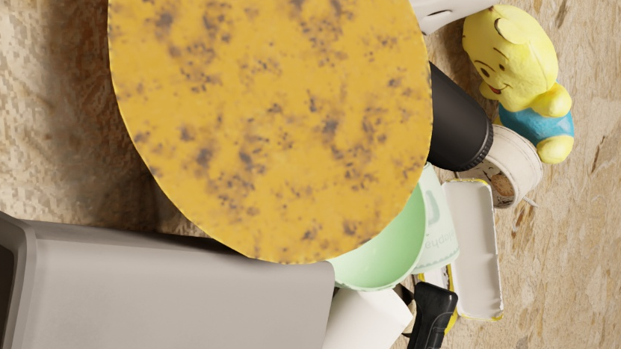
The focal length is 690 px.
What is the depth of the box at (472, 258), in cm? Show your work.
Opposite edges: (456, 178), (470, 319)
True size ≈ 17.5 cm
Apparent size = √((470 - 456)² + (319 - 178)²) = 142 px
Depth = focal length · true size / apparent size = 690 · 17.5 / 142 = 85.0 cm
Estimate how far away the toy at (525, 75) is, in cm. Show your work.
Opposite edges: (493, 5), (555, 164)
True size ≈ 20.1 cm
Apparent size = √((555 - 493)² + (164 - 5)²) = 171 px
Depth = focal length · true size / apparent size = 690 · 20.1 / 171 = 81.1 cm
